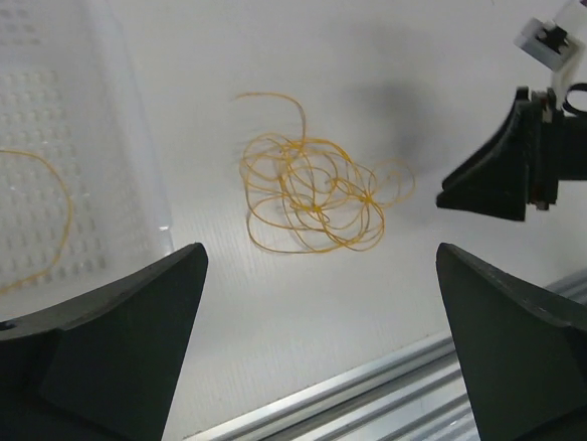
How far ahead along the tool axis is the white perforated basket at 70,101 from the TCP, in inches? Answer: About 7.5 in
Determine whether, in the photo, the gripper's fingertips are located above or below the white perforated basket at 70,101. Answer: Below
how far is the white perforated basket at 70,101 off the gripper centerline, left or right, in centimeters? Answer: 21.0 cm to the left
